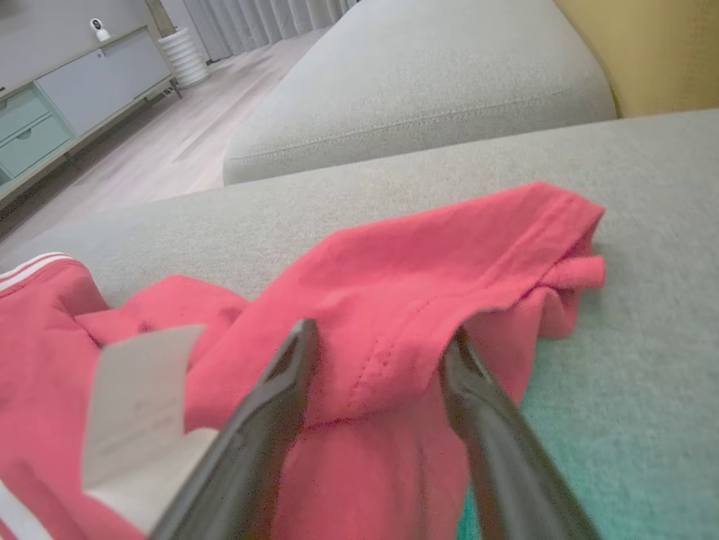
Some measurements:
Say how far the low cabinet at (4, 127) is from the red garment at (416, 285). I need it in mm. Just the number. 2527
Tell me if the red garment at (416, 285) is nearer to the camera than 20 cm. Yes
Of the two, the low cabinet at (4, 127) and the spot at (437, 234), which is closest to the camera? spot at (437, 234)
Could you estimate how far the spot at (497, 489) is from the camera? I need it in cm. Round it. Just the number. 6
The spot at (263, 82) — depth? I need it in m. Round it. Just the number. 2.47
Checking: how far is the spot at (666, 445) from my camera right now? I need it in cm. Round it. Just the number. 11
